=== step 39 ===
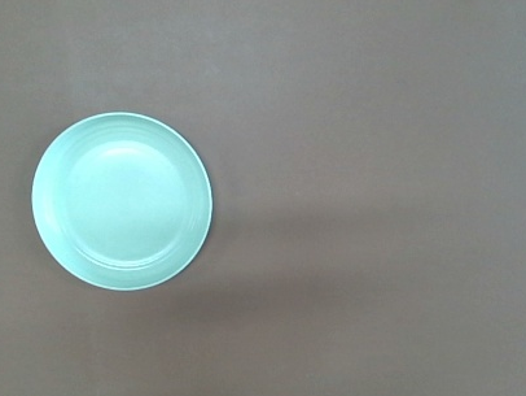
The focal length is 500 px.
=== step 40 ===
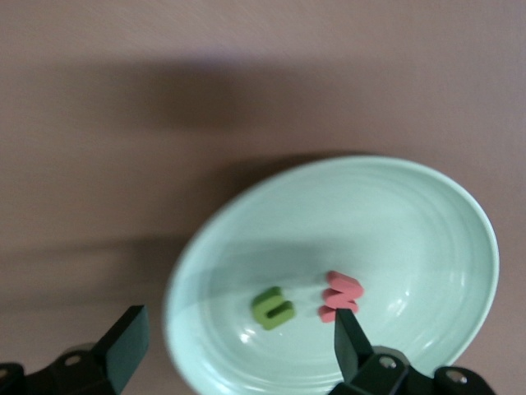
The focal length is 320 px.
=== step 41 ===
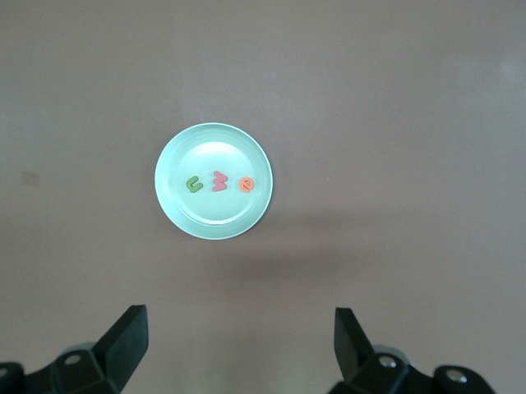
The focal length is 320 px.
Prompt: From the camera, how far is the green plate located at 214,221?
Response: around 56.2 centimeters

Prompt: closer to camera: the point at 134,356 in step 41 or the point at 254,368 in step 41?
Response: the point at 134,356 in step 41

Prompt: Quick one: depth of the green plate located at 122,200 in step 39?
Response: around 56.1 centimeters

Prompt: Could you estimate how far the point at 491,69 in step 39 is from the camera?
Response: around 58.6 centimeters

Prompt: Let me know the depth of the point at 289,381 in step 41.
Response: around 61.6 centimeters

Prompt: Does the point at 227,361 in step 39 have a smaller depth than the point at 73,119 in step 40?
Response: no

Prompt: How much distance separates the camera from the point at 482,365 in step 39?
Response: around 63.8 centimeters

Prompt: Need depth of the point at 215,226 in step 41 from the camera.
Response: around 55.9 centimeters

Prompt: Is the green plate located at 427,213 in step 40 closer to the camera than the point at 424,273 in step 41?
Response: yes

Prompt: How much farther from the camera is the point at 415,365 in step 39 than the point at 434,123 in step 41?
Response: 8.4 centimeters

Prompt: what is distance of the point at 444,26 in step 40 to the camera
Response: around 15.4 centimeters

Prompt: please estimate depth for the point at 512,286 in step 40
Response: around 23.0 centimeters

